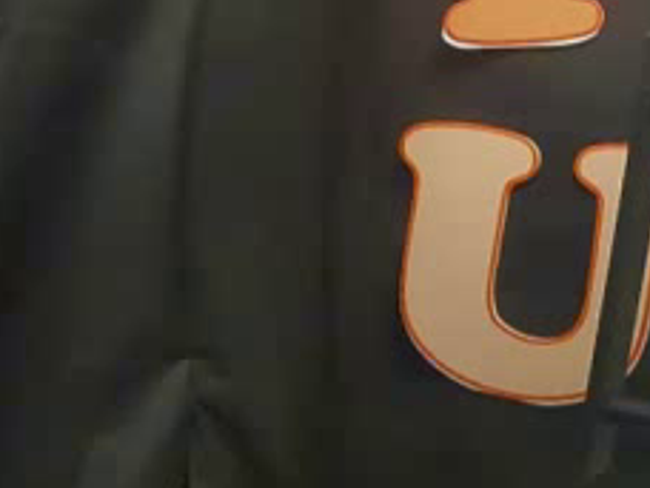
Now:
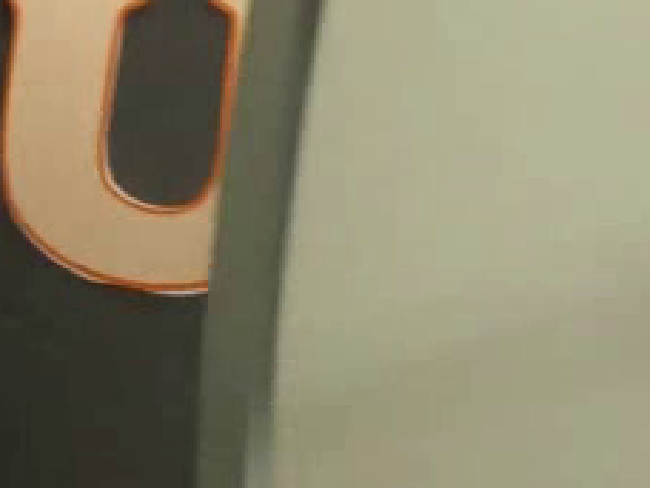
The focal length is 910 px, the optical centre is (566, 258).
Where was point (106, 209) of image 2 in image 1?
[492, 337]
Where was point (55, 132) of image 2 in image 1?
[450, 275]
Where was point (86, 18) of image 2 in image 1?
[478, 187]
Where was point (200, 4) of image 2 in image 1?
[574, 184]
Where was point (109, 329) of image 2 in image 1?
[485, 428]
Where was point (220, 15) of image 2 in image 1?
[591, 195]
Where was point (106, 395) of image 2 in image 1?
[471, 478]
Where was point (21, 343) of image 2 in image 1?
[402, 434]
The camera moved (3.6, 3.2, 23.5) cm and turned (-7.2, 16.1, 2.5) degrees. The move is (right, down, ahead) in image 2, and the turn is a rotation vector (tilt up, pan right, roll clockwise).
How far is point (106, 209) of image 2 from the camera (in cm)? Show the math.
In image 1: (492, 337)
Lens distortion: too large to triangulate
Depth by eye: about 72.4 cm
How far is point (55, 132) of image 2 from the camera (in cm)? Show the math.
In image 1: (450, 275)
Lens distortion: too large to triangulate
Depth by eye: about 71.4 cm
